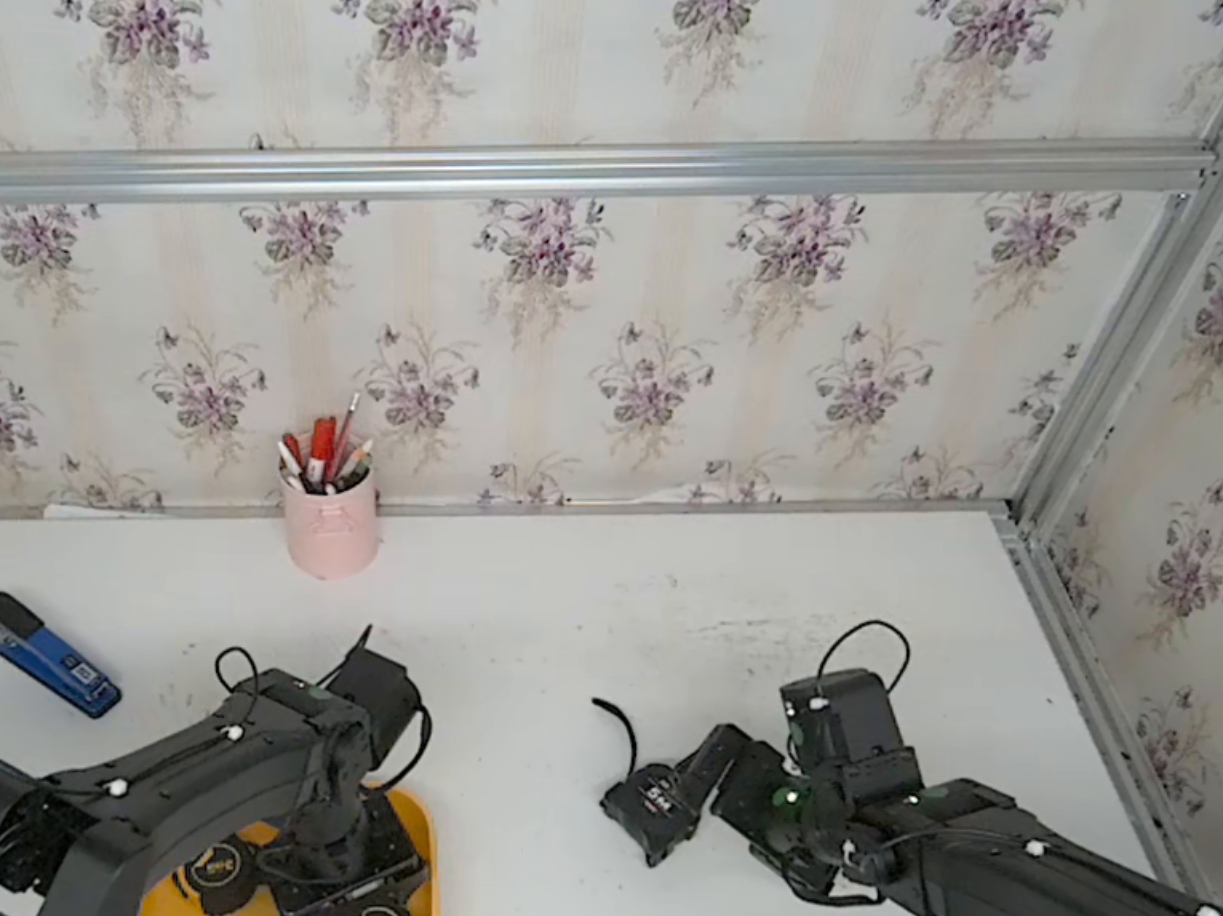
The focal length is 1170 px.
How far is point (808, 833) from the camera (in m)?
0.768
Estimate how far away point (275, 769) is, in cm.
64.4
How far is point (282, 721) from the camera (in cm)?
67.1
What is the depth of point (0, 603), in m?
1.081
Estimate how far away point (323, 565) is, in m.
1.187
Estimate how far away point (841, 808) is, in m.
0.738
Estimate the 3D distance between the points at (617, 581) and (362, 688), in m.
0.460
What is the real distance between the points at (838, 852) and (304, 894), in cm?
36.1
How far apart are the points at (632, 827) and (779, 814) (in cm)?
19.3
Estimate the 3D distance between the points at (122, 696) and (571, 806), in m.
0.424
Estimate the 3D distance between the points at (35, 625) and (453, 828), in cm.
42.3
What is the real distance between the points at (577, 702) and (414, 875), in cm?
29.1
